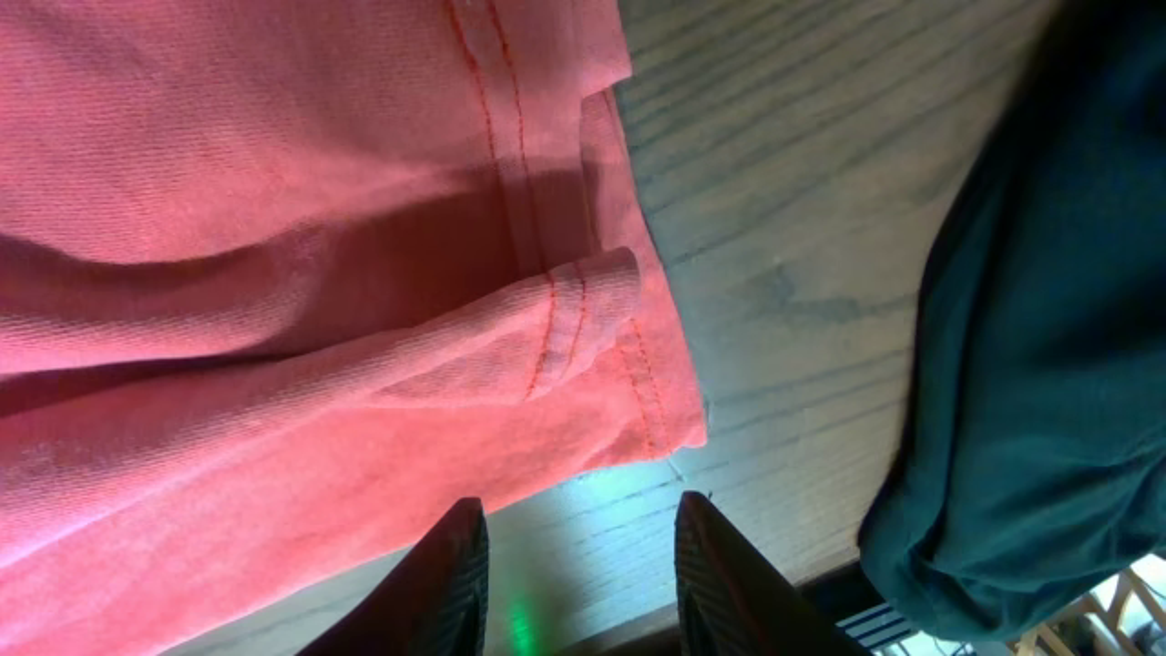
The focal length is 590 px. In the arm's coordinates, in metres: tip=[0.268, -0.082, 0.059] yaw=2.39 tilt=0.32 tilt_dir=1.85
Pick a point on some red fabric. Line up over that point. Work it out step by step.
Red fabric: at (341, 327)
Where the gripper would land: (521, 369)
Gap right in the image: about -0.036 m
Gap up in the image: about 0.010 m
Image right, in the arm's axes = (cos(yaw), sin(yaw)) = (cos(2.39), sin(2.39)) = (-0.731, 0.683)
Image up, in the arm's axes = (-sin(yaw), cos(yaw)) = (-0.683, -0.731)
Move = gap right * image right + gap up * image up = -0.036 * (-0.731, 0.683) + 0.010 * (-0.683, -0.731) = (0.019, -0.032) m
Goal = tip + move = (0.268, -0.082) + (0.019, -0.032) = (0.287, -0.114) m
Distance to move = sqrt(0.019^2 + (-0.032)^2) = 0.037 m
Already lined up (within 0.02 m)? 0.037 >= 0.02, so no
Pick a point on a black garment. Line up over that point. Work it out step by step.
Black garment: at (1017, 511)
Where the gripper would land: (521, 369)
Gap right in the image: about 0.182 m
Gap up in the image: about -0.100 m
Image right, in the arm's axes = (cos(yaw), sin(yaw)) = (cos(2.39), sin(2.39)) = (-0.731, 0.683)
Image up, in the arm's axes = (-sin(yaw), cos(yaw)) = (-0.683, -0.731)
Move = gap right * image right + gap up * image up = 0.182 * (-0.731, 0.683) + (-0.100) * (-0.683, -0.731) = (-0.065, 0.197) m
Goal = tip + move = (0.268, -0.082) + (-0.065, 0.197) = (0.203, 0.115) m
Distance to move = sqrt((-0.065)^2 + 0.197^2) = 0.207 m
Already lined up (within 0.02 m)? 0.207 >= 0.02, so no
